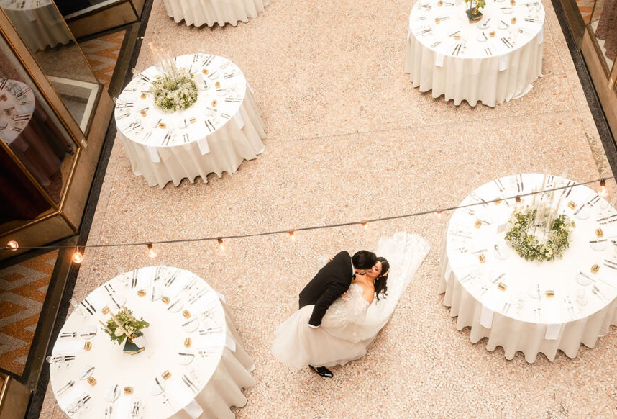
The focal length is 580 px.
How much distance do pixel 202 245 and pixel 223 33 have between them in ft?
11.5

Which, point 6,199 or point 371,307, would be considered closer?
point 371,307

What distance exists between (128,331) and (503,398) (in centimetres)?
290

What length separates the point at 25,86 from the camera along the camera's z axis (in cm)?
584

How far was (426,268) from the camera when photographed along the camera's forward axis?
5.25 m

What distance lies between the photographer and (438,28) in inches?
248

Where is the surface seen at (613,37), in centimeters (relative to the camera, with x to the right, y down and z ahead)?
(321, -181, 606)

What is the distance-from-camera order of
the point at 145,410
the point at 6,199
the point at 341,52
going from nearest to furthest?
the point at 145,410 < the point at 6,199 < the point at 341,52

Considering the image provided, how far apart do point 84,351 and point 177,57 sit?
3.64 meters

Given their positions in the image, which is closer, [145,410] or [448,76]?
[145,410]

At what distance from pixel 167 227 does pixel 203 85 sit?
1598 mm

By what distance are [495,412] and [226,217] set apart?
3.16 meters

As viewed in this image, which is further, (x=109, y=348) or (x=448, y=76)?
(x=448, y=76)

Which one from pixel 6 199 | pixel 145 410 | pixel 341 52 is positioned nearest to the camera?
pixel 145 410

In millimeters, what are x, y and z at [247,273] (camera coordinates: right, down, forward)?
(-584, 613, 5504)

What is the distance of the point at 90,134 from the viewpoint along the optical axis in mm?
6764

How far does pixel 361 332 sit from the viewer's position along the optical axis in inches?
178

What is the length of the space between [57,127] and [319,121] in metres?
2.82

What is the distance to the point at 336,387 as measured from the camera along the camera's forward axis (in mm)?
4686

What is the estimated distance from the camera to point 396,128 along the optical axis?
6.43 metres

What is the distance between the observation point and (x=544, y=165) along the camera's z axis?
5.81 meters

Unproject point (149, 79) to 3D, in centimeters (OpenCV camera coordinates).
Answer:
(-178, -146, 659)

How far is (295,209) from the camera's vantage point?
19.3 ft
